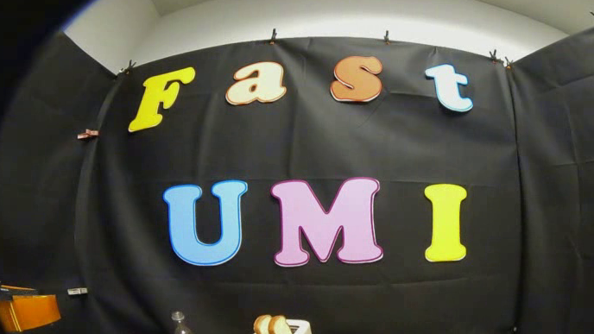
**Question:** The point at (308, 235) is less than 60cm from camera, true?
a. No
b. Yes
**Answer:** a. No

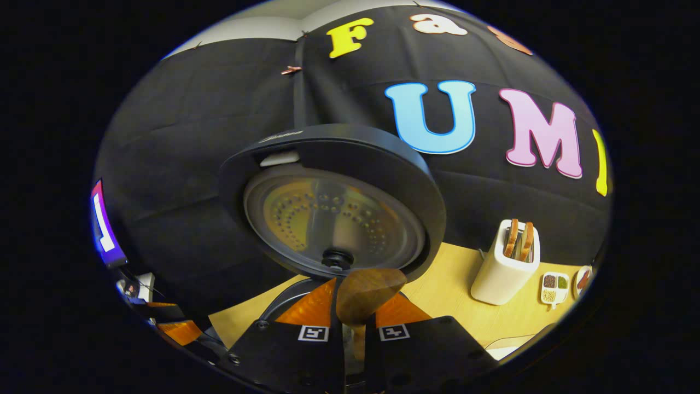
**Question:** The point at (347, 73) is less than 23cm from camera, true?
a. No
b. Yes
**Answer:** a. No

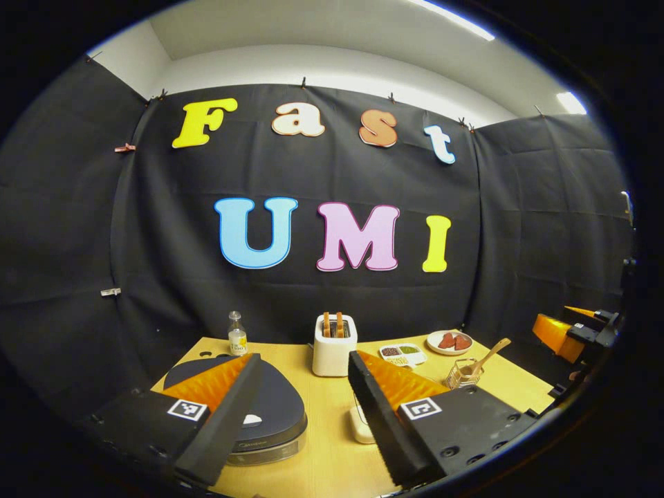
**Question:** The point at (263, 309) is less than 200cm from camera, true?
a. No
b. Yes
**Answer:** b. Yes

